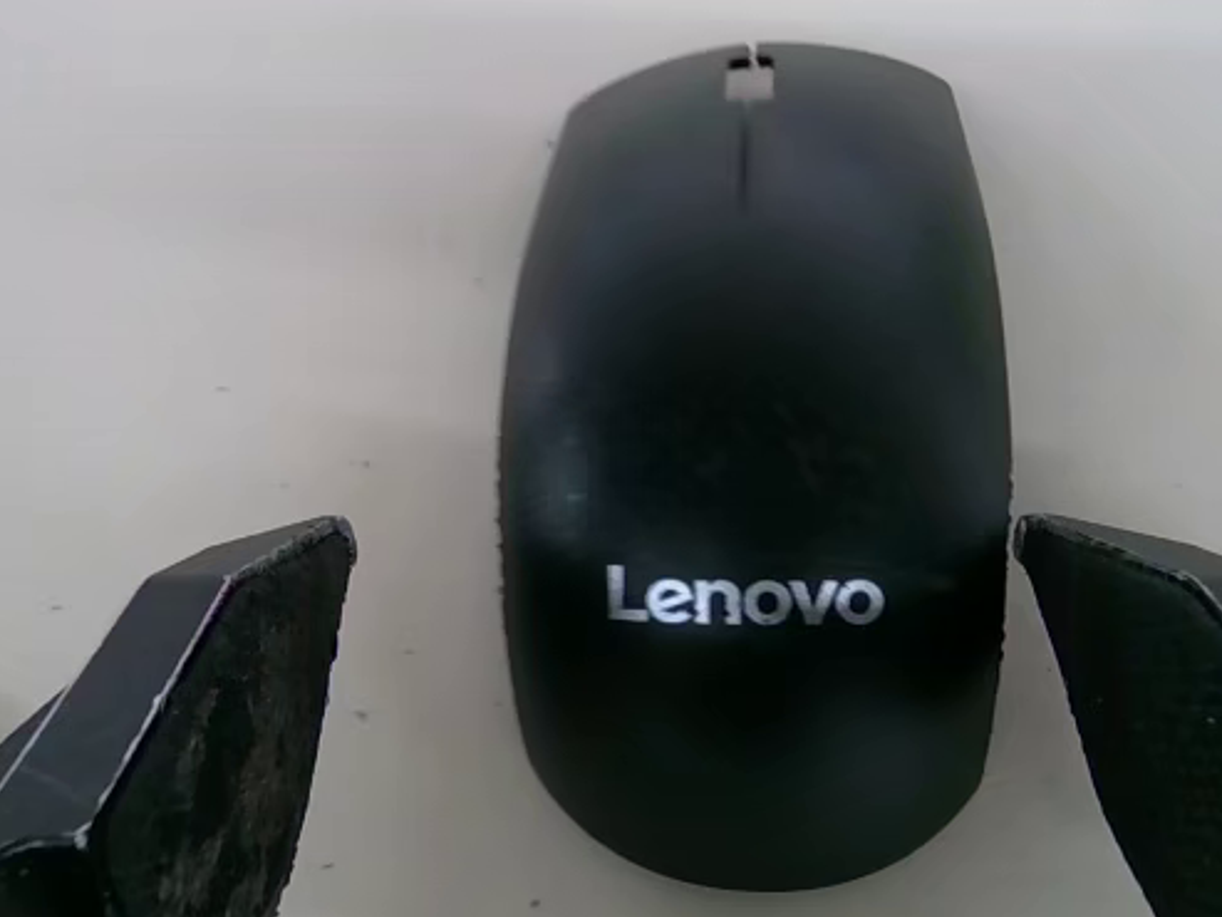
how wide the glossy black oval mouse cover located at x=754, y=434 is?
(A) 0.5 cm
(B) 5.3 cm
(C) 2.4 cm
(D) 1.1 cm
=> B
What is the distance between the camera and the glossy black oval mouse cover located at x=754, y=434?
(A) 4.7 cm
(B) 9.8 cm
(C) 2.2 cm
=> B
